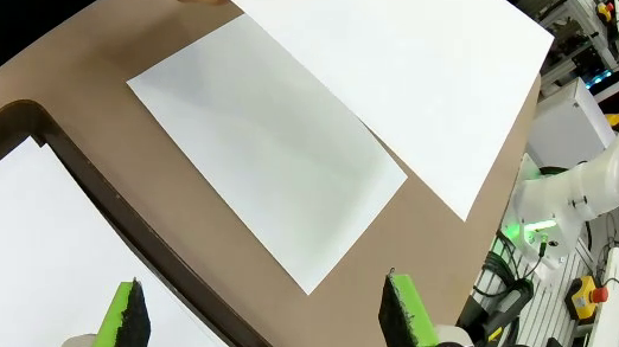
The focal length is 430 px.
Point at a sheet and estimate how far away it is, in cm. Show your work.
Location: (286, 155)
Endpoints: (192, 45), (357, 236)
Apparent span = √((357 − 192)² + (236 − 45)²) = 252 px
Physical span ≈ 29.0 cm
Depth = focal length × physical span ÷ apparent span = 430 × 29.0 ÷ 252 = 49.5 cm
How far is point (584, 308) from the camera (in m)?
0.750
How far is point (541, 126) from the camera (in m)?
1.802
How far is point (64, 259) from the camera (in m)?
0.353
